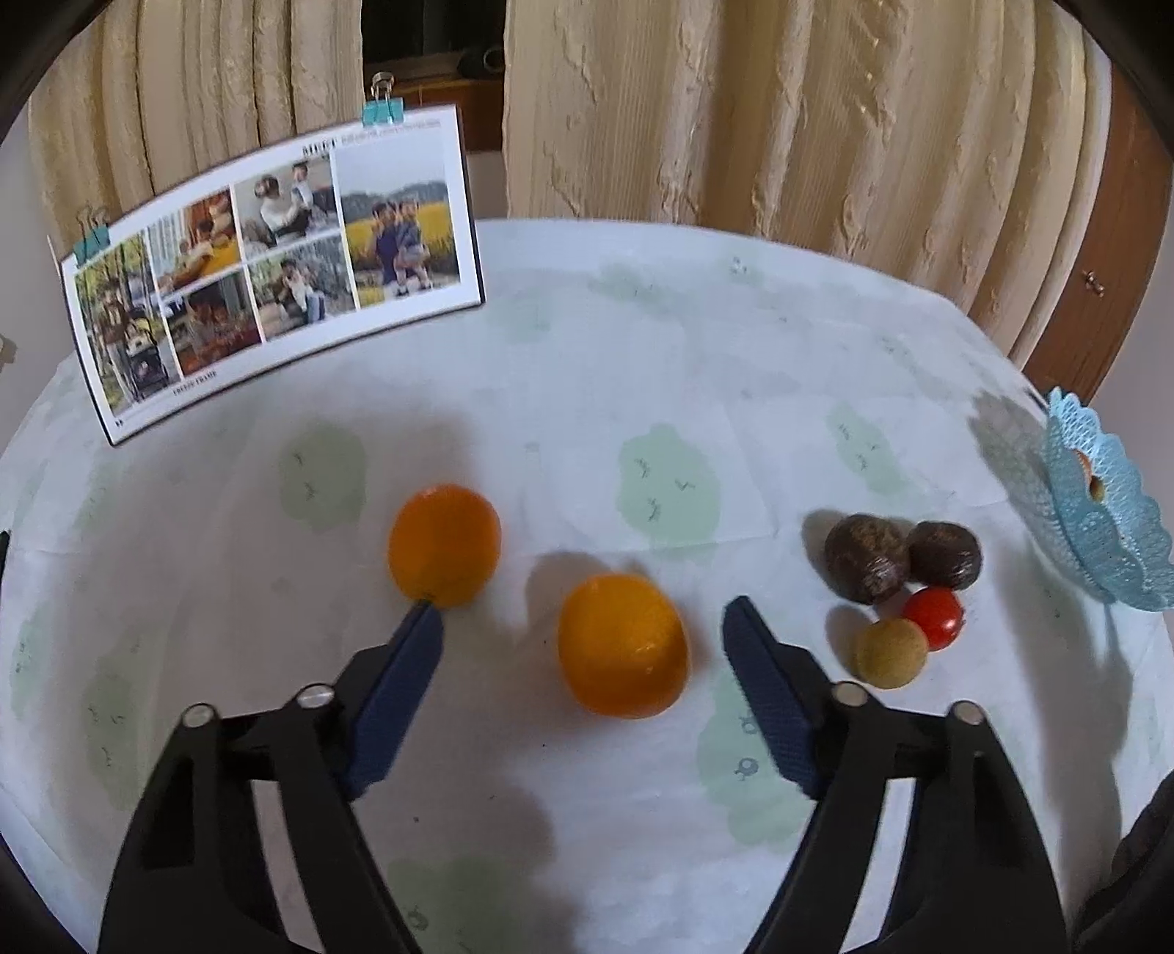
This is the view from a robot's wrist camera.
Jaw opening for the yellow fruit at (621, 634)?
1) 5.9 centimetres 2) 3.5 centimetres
2)

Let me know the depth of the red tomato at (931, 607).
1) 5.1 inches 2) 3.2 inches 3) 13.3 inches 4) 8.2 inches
1)

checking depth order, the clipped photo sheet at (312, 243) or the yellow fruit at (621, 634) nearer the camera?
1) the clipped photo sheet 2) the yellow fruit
2)

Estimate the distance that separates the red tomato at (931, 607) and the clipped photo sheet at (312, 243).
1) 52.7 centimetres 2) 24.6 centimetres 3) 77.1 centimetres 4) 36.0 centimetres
4)

